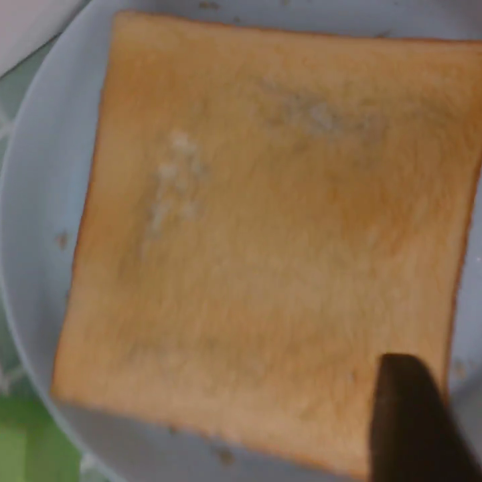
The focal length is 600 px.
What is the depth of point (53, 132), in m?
0.215
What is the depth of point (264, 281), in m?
0.167
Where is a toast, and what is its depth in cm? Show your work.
Position in the image: (269, 220)
Opposite edges: (242, 444), (313, 34)
Apparent size = sqrt((313 - 242)**2 + (444 - 34)**2) = 416 px
Real size ~ 11.4 cm
Depth = focal length * real size / apparent size = 600 * 11.4 / 416 = 16.4 cm
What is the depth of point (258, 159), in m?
0.170
